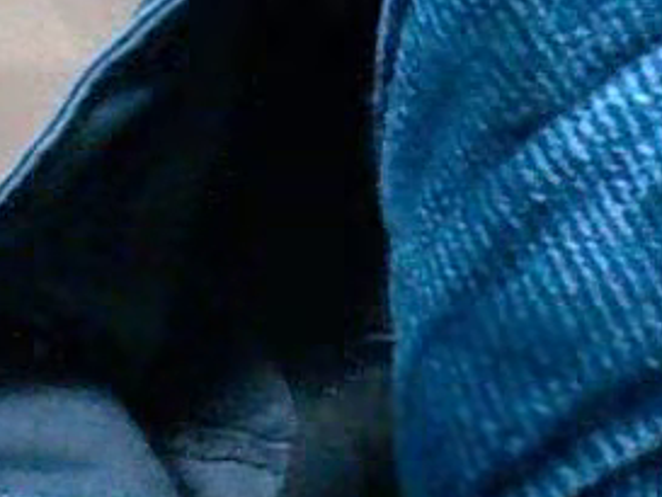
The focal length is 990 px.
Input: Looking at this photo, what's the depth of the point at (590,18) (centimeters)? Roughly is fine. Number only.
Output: 6
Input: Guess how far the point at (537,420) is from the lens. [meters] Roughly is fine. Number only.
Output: 0.05
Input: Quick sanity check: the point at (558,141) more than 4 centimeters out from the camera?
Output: yes
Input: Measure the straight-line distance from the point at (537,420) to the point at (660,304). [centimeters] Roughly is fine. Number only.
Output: 1
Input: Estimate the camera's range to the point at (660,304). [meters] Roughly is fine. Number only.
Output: 0.05
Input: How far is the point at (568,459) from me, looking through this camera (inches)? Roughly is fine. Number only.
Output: 2
